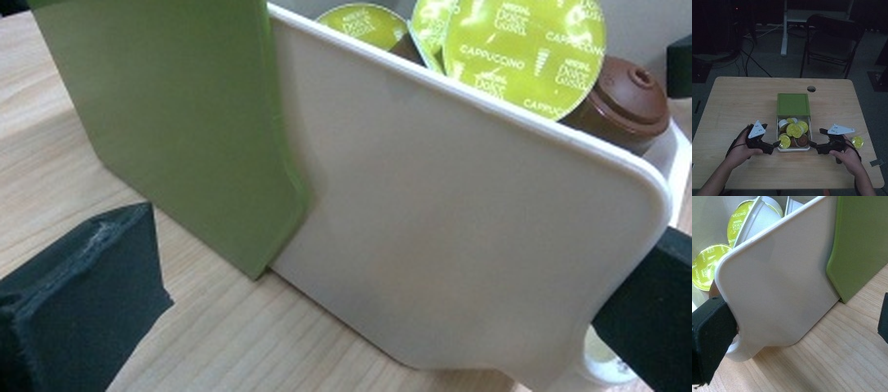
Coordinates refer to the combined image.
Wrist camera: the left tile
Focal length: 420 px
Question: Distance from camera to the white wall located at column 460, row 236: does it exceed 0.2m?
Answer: No

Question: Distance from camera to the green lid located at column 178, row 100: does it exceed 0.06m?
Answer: Yes

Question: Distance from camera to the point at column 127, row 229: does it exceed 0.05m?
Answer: Yes

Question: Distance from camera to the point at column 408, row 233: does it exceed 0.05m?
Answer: Yes

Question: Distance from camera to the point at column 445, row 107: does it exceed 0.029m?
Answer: Yes

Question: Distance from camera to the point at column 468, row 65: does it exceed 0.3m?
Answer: No

